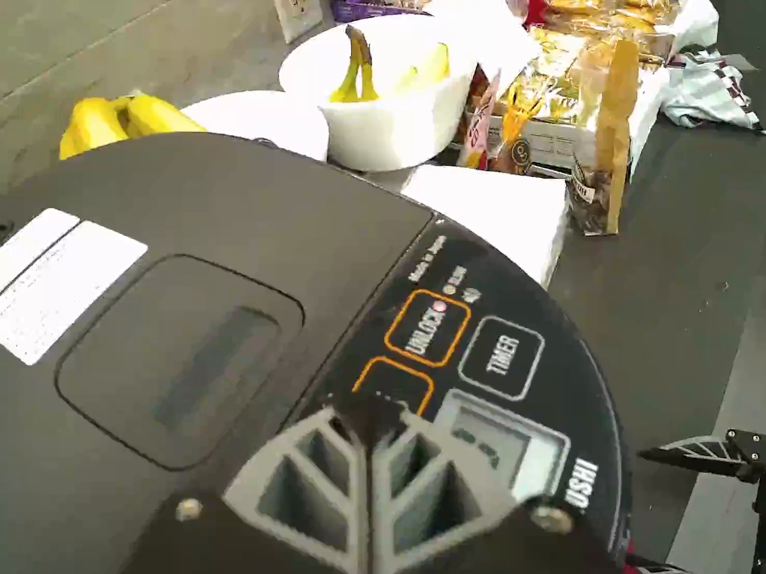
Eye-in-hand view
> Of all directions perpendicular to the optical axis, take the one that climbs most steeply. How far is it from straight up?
around 49°
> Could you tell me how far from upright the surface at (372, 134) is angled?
around 12°
